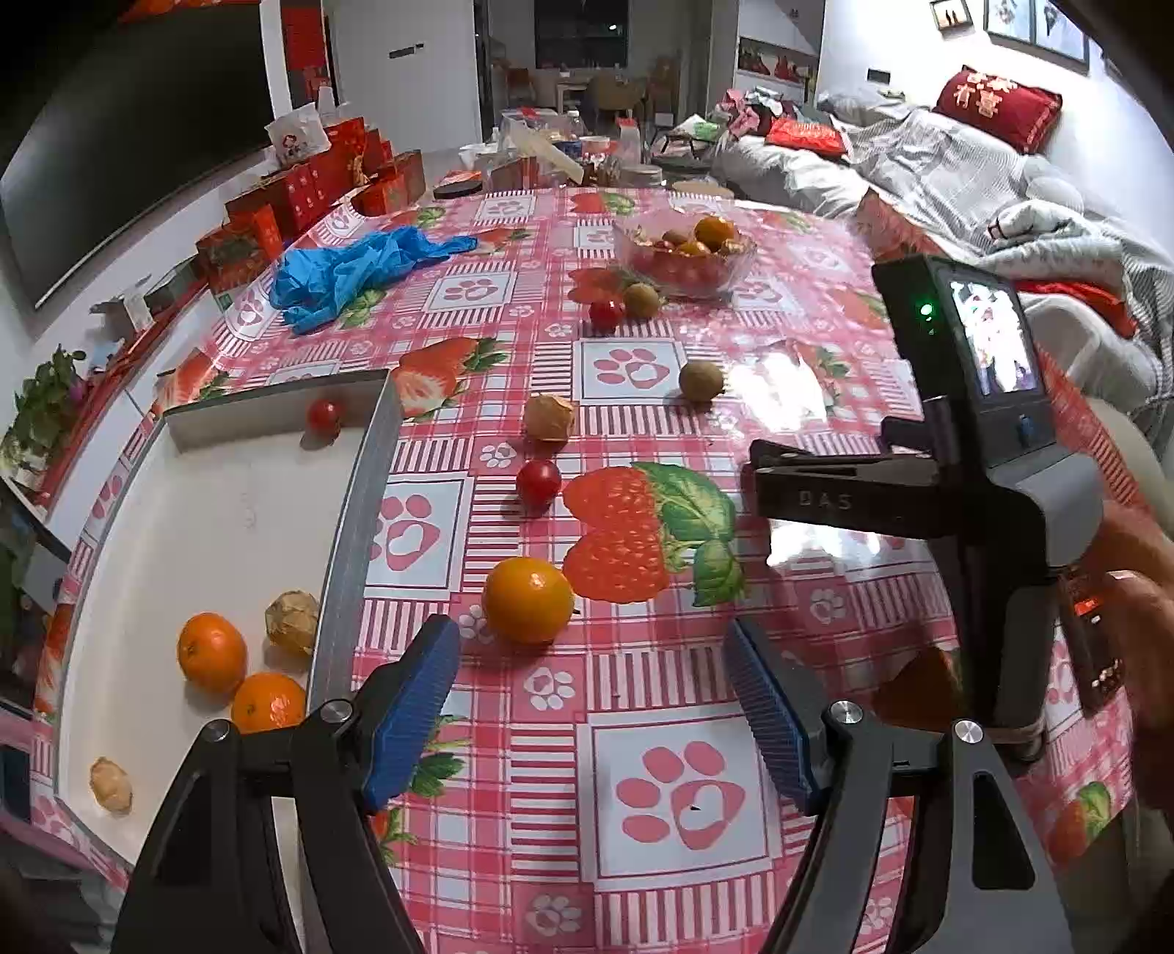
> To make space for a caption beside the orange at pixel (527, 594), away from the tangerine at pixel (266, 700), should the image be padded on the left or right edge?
Right
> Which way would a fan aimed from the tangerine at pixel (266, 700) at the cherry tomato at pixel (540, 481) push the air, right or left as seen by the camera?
Right
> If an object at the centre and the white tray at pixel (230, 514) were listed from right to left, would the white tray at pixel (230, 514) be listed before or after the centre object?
After
